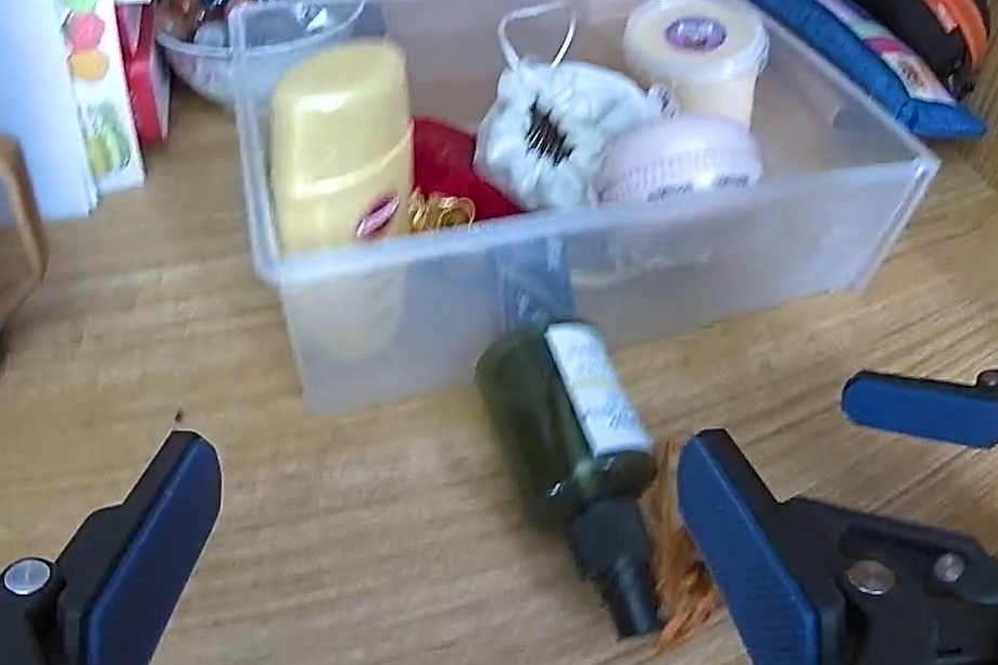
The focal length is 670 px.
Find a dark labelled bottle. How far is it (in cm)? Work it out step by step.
Location: (573, 439)
Endpoints: (511, 468), (638, 419)
Apparent span = sqrt((638 - 511)**2 + (468 - 419)**2) = 136 px
Real span ~ 3.7 cm
Distance = focal length * real span / apparent span = 670 * 3.7 / 136 = 18.2 cm
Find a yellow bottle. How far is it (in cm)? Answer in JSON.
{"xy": [339, 110], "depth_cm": 15.5}
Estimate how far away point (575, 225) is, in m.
0.17
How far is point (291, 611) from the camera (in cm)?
16.2
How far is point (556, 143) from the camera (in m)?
0.26
